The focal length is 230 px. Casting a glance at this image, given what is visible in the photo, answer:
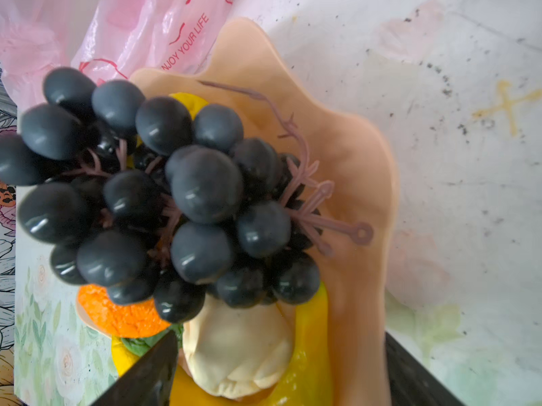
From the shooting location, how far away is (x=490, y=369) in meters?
0.106

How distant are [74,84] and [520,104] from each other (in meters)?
0.196

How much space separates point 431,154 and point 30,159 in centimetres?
18.2

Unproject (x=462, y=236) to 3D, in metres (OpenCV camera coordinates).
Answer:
(0.100, 0.016, 0.116)

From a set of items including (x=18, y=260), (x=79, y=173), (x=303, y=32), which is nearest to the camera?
(x=79, y=173)

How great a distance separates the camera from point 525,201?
10.5cm

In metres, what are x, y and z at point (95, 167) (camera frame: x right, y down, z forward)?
(-0.071, -0.013, 0.094)

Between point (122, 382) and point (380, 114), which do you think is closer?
point (122, 382)

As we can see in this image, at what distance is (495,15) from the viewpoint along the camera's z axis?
116 mm

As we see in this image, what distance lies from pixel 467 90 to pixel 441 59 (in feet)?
0.073

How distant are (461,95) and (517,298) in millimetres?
98

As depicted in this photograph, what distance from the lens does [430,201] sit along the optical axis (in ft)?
0.407

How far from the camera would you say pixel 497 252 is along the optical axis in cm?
10.8

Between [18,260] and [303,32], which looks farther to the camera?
[18,260]

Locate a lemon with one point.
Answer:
[189, 99]

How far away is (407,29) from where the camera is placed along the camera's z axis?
0.137m

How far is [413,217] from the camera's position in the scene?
5.04 inches

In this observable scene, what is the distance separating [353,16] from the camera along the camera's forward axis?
0.507 feet
